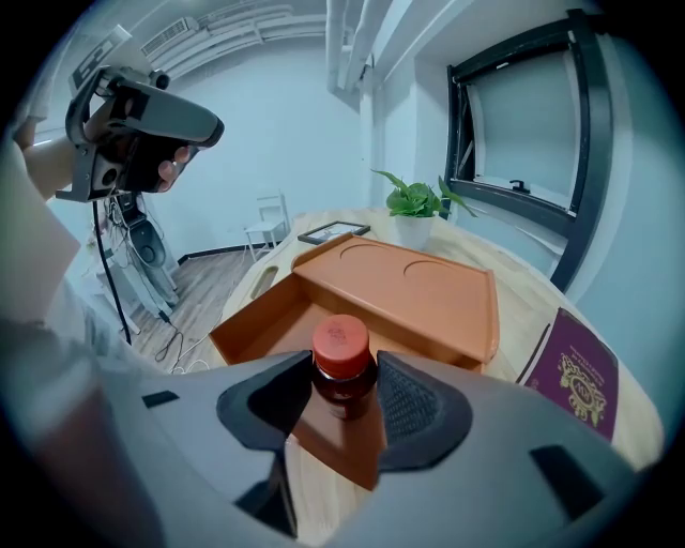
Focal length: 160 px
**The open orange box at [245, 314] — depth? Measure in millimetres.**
approximately 171 millimetres

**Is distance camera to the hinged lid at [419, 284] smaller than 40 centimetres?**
yes

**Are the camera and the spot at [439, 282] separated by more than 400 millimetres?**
no

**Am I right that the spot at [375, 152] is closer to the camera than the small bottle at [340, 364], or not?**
no

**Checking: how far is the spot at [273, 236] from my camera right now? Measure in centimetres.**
approximately 178 centimetres

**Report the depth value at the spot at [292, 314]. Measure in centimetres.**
approximately 23 centimetres

